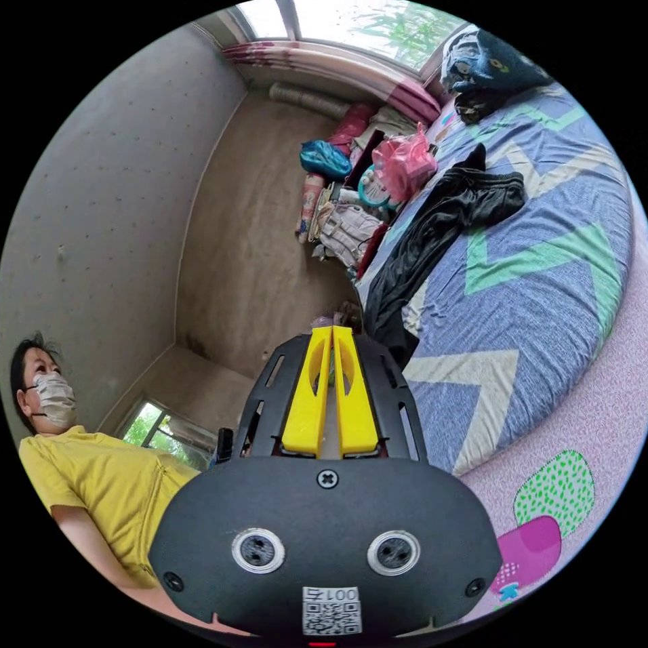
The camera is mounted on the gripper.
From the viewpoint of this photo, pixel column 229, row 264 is 2102mm away.
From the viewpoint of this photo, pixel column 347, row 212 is 1093mm away.
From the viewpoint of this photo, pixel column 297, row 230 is 1804mm away.
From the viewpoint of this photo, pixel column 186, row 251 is 2005mm away.
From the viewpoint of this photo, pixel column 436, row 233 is 442mm away.
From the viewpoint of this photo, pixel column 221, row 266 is 2116mm away.
